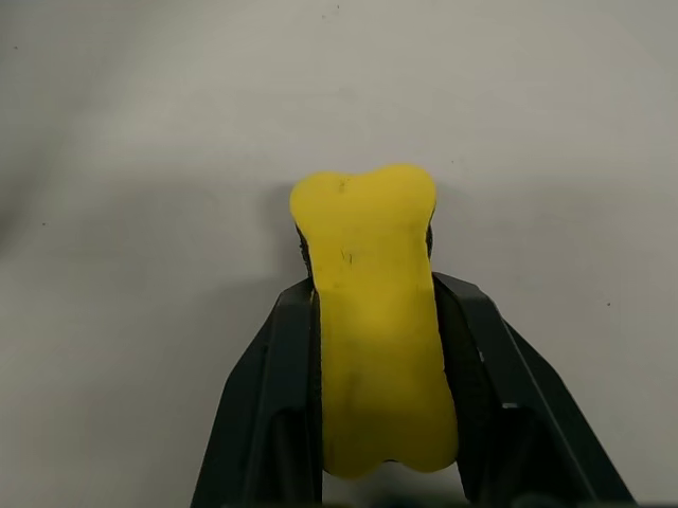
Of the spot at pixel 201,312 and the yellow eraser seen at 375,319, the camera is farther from the spot at pixel 201,312.
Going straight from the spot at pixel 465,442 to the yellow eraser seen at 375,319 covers 1.1 inches.
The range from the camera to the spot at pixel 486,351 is 2.6 inches.
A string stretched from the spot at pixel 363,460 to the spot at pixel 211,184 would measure 3.2 inches.
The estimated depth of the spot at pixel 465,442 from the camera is 2.8 inches.
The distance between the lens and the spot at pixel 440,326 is 3.4 inches.
